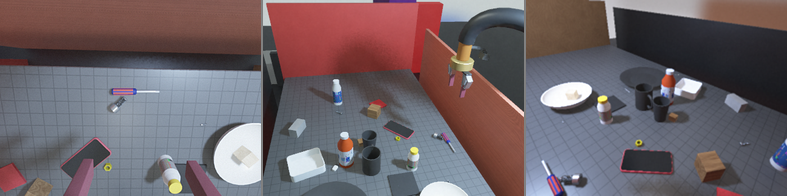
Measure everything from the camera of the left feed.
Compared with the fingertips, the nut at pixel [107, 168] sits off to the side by 7.4 cm left.
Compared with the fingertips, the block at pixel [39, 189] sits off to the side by 26.0 cm left.
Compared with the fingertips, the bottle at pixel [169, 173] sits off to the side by 8.9 cm right.
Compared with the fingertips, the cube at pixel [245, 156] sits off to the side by 30.4 cm right.
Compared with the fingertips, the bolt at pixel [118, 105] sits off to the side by 4.0 cm left.
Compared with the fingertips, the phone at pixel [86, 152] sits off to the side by 13.1 cm left.
